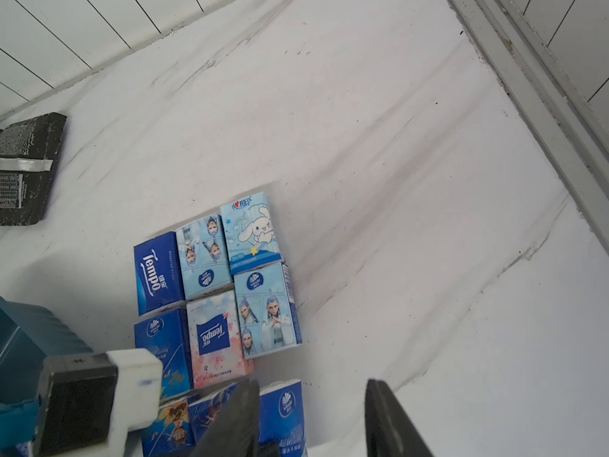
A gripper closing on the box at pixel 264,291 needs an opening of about 5.4 centimetres.
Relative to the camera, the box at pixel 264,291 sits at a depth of 28.4 centimetres.
